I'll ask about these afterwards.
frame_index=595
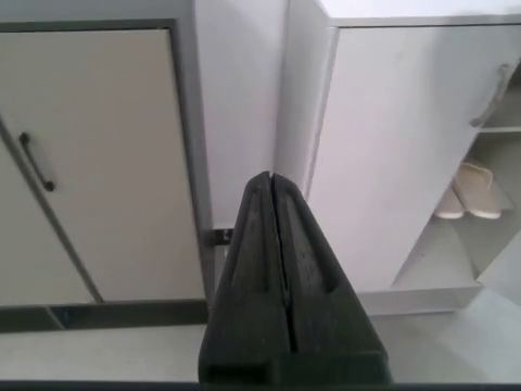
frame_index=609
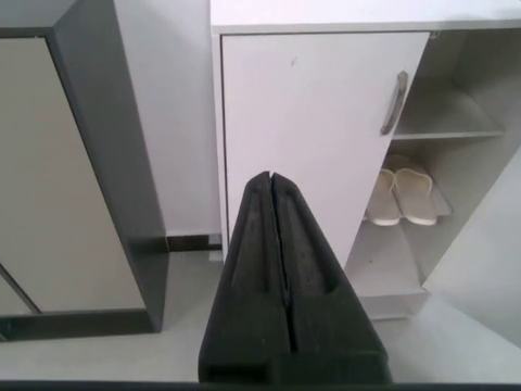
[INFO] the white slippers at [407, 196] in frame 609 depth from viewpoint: 0.744m
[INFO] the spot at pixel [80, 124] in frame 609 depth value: 0.443m
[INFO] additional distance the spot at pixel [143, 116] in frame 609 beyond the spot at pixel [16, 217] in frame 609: 0.197m
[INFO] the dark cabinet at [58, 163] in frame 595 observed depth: 0.493m
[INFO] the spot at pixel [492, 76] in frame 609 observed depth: 0.622m
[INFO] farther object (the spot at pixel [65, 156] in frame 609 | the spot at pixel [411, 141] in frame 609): the spot at pixel [411, 141] in frame 609
